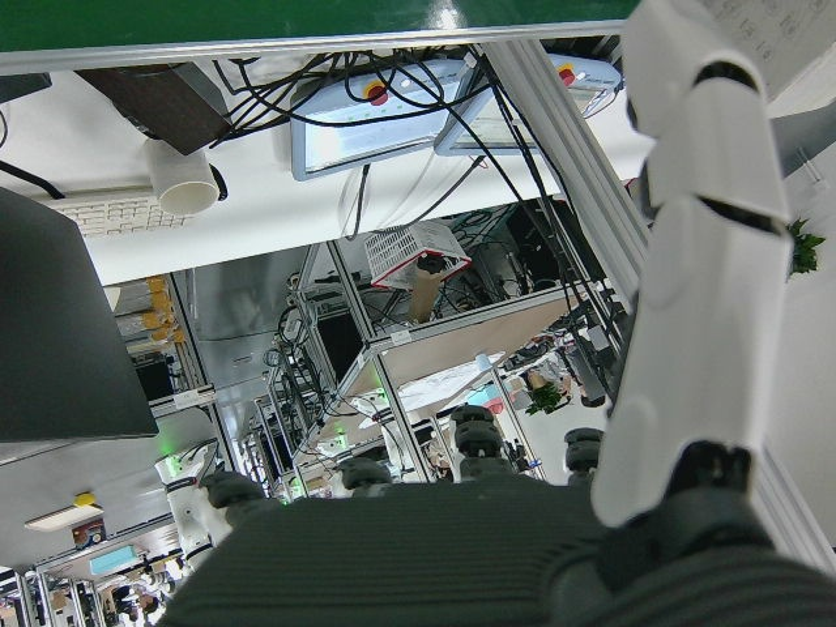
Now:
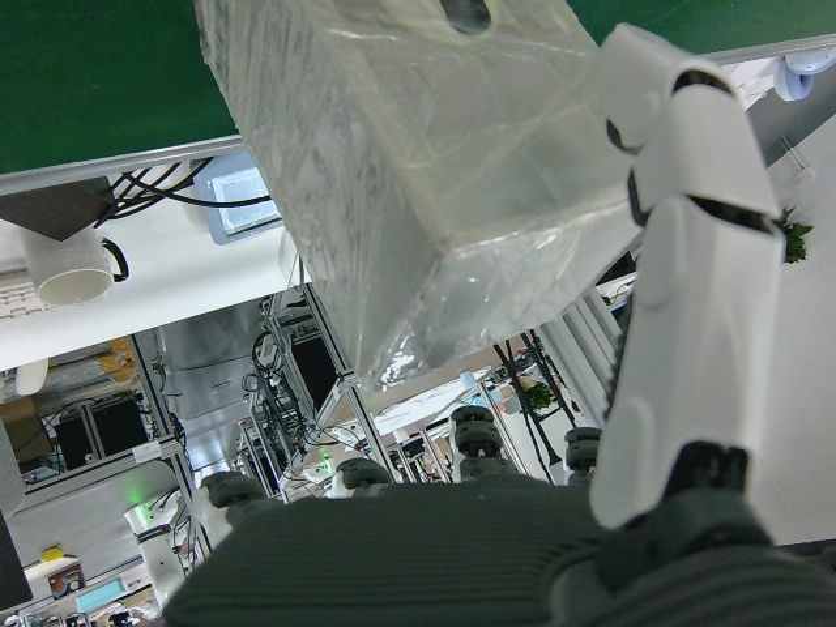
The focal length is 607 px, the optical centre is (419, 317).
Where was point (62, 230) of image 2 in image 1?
[188, 144]
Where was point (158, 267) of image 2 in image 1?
[242, 200]
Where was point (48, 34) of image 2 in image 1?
out of view
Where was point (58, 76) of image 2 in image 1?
out of view
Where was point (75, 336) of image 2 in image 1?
[161, 260]
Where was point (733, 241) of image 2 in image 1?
moved
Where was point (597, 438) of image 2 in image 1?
on the gripper
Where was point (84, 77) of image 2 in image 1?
out of view
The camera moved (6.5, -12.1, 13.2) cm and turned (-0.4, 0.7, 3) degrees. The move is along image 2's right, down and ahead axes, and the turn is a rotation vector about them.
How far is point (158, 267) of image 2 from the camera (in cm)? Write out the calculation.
In image 1: (242, 200)
Lens distortion: small
Corrected for the turn = (242, 200) rotated by (0.4, -0.7, -3) degrees = (228, 205)
Disparity in x = 228 - 158 = 70 px
Pixels from centre = 228 - 419 = -191 px
Depth = (focal length * move right - pixels from centre * move ahead) / disparity = (607 * 6.5 - (-191) * 13.2) / 70 = (3945.5 - (-2521.2)) / 70 = 6466.7 / 70 = 92.4 cm
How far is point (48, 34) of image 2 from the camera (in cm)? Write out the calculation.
In image 1: out of view, so can't triangulate
Depth ~ 24.7 cm
